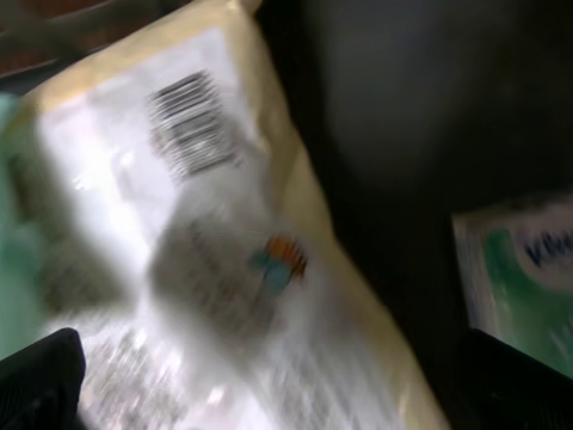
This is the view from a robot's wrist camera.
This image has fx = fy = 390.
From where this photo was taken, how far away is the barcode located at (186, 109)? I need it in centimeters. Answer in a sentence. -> The depth of the barcode located at (186, 109) is 10.6 centimeters.
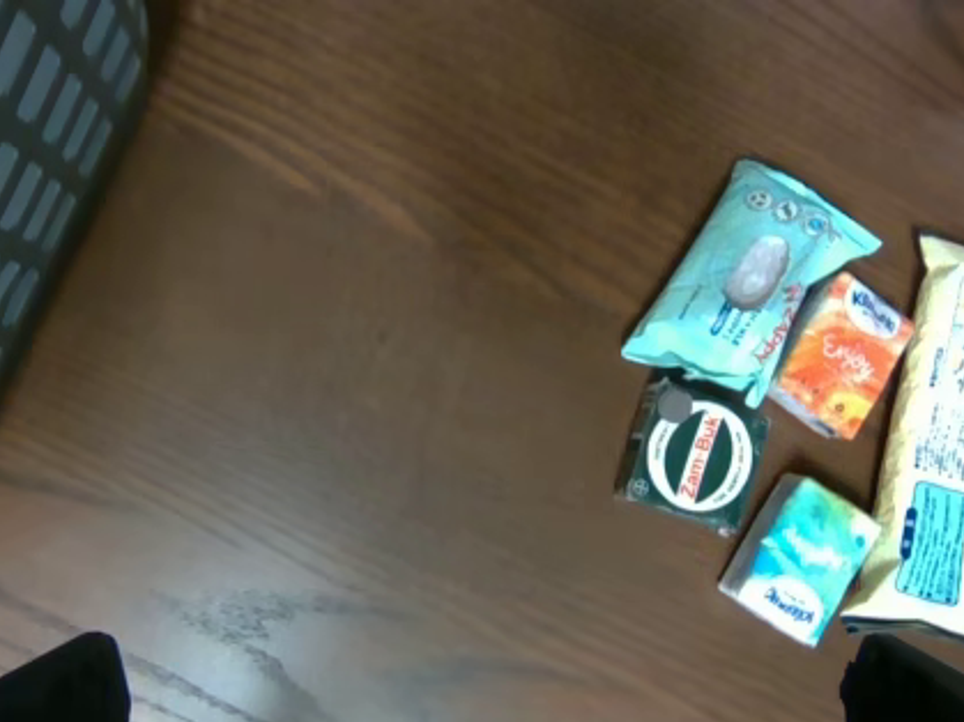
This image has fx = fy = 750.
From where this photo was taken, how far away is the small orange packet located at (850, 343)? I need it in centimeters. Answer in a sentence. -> The depth of the small orange packet located at (850, 343) is 38.0 centimeters.
